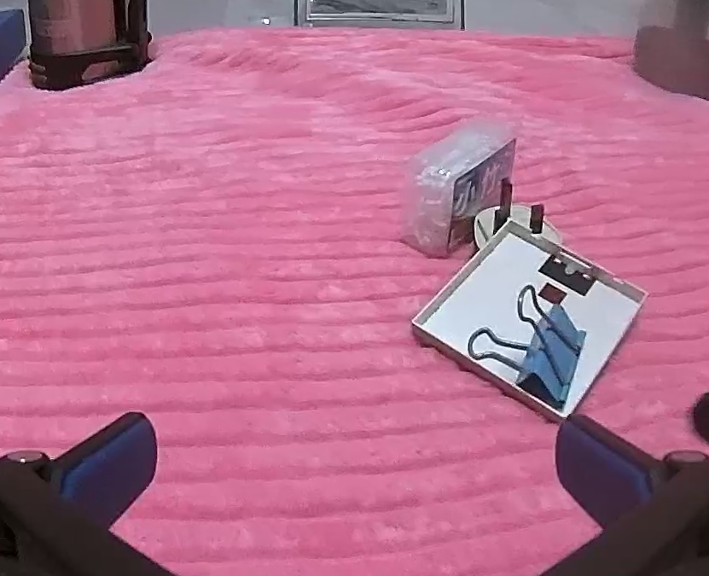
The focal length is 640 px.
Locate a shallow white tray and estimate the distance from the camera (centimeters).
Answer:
[588,279], 31.6 centimeters

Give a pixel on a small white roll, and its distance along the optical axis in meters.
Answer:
[507,224], 0.337 meters

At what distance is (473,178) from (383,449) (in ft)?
0.55

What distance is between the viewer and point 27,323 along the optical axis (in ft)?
0.96

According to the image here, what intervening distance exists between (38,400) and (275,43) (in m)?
0.46

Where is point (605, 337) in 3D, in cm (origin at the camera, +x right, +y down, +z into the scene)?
(12.1, 2.4, 29.0)

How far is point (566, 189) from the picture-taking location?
408 mm

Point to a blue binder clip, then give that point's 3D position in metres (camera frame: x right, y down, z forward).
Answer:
(545,356), at (0.083, 0.030, 0.267)

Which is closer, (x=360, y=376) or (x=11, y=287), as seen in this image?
(x=360, y=376)

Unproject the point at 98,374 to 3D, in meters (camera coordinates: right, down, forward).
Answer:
(-0.115, 0.039, 0.269)

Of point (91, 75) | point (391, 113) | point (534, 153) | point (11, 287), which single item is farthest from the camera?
point (91, 75)

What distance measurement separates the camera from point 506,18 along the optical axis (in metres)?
0.86

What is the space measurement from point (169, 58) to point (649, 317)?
0.51 meters

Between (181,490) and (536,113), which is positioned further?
(536,113)

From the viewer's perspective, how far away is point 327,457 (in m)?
0.24

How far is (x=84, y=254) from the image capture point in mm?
341

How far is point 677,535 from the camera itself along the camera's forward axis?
2.77 inches

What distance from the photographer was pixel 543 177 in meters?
0.42

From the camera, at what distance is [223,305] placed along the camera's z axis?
1.025ft

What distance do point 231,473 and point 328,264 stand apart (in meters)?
0.14

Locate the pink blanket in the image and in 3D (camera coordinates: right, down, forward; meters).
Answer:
(119,270), at (-0.128, -0.009, 0.331)

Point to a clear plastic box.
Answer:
(456, 185)

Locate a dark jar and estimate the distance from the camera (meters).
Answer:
(690, 27), 0.589 meters
